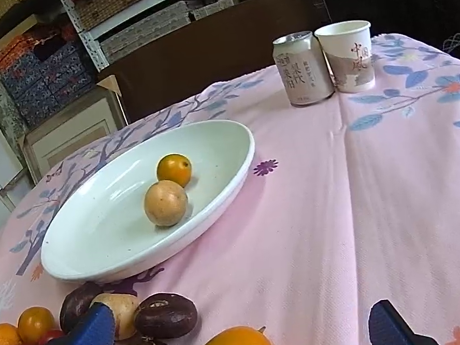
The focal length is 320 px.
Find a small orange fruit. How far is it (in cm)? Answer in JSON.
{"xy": [174, 168], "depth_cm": 31.0}
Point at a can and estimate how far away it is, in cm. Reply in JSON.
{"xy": [302, 69], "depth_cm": 36.3}
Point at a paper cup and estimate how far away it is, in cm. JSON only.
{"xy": [347, 55], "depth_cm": 33.5}
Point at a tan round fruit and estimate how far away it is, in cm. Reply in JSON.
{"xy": [164, 202], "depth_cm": 27.0}
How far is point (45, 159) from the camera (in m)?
1.312
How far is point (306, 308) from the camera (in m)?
0.176
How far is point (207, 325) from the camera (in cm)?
19.5
